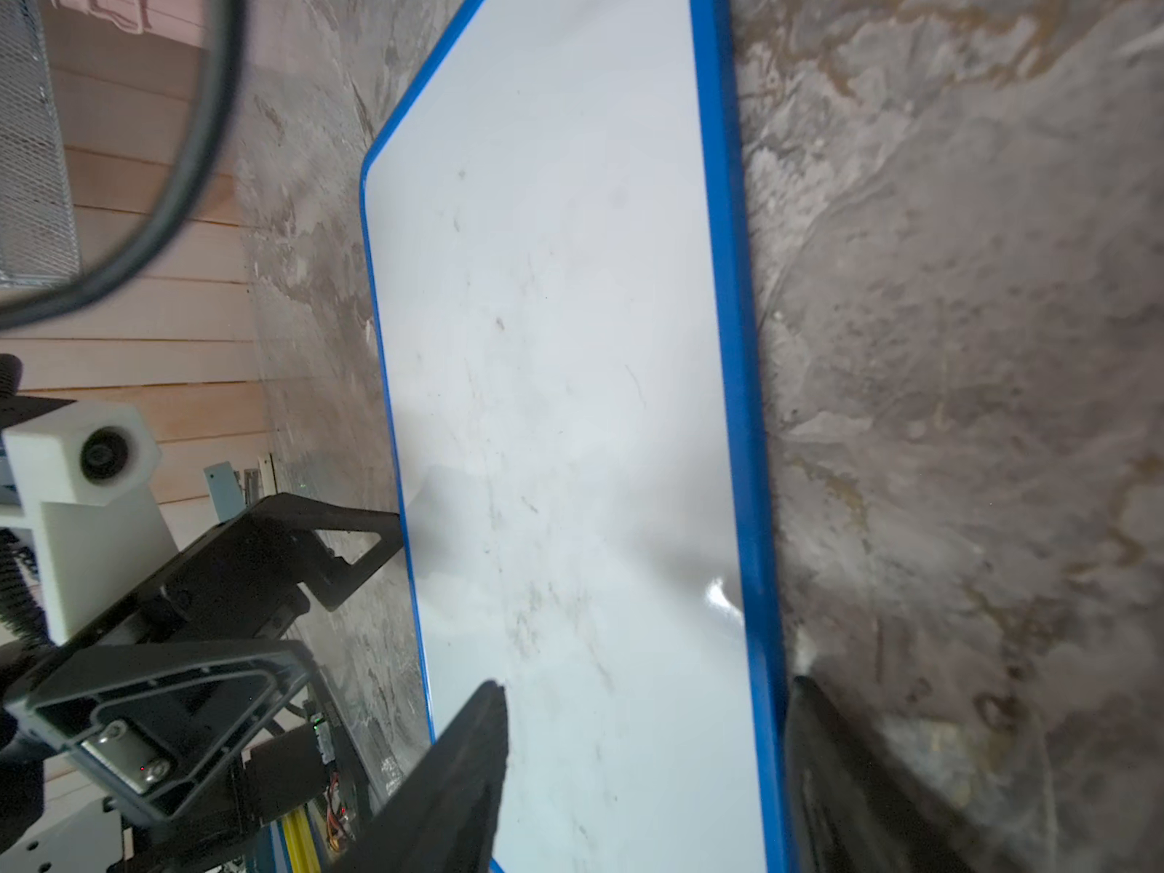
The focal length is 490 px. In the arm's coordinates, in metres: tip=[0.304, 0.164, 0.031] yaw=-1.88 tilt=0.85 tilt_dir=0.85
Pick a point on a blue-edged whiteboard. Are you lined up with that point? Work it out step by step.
Blue-edged whiteboard: at (553, 195)
Spot straight below the gripper: (725, 658)
Offset right in the image: about -0.057 m
Offset up in the image: about 0.103 m
Image right, in the arm's axes = (cos(yaw), sin(yaw)) = (cos(-1.88), sin(-1.88)) = (-0.304, -0.953)
Image up, in the arm's axes = (-sin(yaw), cos(yaw)) = (0.953, -0.304)
Move = offset right * image right + offset up * image up = -0.057 * (-0.304, -0.953) + 0.103 * (0.953, -0.304) = (0.115, 0.023) m
Goal = tip + move = (0.304, 0.164) + (0.115, 0.023) = (0.419, 0.187) m
Length of the move = sqrt(0.115^2 + 0.023^2) = 0.117 m
Lined up (within 0.02 m)? 0.117 >= 0.02, so no
